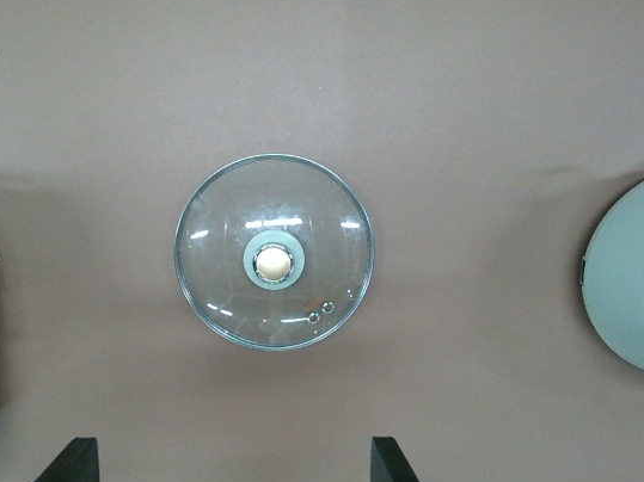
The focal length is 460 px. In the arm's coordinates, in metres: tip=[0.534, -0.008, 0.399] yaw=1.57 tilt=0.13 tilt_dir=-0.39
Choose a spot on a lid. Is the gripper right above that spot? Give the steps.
Lid: at (274, 251)
Going straight down, the gripper lands at: (271, 263)
Gap right in the image ~ 0.002 m
Gap up in the image ~ 0.012 m
Image right, in the arm's axes = (cos(yaw), sin(yaw)) = (cos(1.57), sin(1.57)) = (0.001, 1.000)
Image up, in the arm's axes = (-sin(yaw), cos(yaw)) = (-1.000, 0.001)
Move = gap right * image right + gap up * image up = 0.002 * (0.001, 1.000) + 0.012 * (-1.000, 0.001) = (-0.012, 0.002) m
Goal = tip + move = (0.534, -0.008) + (-0.012, 0.002) = (0.522, -0.006) m
Length of the move = sqrt((-0.012)**2 + 0.002**2) = 0.012 m
Lined up (within 0.02 m)? 0.012 < 0.02, so yes
